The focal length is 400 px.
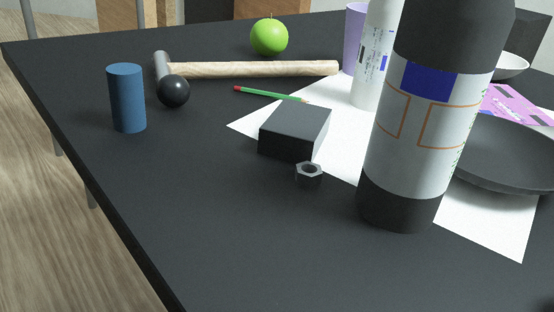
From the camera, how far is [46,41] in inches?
26.78

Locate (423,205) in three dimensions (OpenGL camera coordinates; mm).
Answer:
(125, -42, -340)

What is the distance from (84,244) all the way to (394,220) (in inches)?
44.32

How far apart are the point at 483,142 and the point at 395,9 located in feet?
0.66

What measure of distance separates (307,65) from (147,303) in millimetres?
788

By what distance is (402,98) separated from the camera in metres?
0.30

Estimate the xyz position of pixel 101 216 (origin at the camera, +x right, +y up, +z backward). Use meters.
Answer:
(-0.580, -0.201, -1.321)

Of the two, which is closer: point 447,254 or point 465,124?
point 465,124

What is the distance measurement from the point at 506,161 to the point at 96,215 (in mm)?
1231

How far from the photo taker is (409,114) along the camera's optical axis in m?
0.30

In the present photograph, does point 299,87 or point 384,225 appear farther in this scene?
point 299,87

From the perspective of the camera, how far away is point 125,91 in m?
0.43

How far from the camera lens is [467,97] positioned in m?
0.29

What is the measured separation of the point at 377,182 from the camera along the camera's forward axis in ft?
1.13

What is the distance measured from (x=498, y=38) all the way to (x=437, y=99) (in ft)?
0.18

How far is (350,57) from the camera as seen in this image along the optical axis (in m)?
0.67

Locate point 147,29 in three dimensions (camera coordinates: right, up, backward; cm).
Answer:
(-25.8, 25.2, -79.6)

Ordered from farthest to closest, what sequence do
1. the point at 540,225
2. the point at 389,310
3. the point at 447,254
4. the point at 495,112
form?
1. the point at 495,112
2. the point at 540,225
3. the point at 447,254
4. the point at 389,310

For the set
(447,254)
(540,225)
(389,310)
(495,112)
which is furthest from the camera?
(495,112)

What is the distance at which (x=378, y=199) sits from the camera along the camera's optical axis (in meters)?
0.35

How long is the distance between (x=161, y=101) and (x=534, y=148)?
18.07 inches

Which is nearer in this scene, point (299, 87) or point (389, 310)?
point (389, 310)

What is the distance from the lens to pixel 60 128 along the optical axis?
17.70 inches
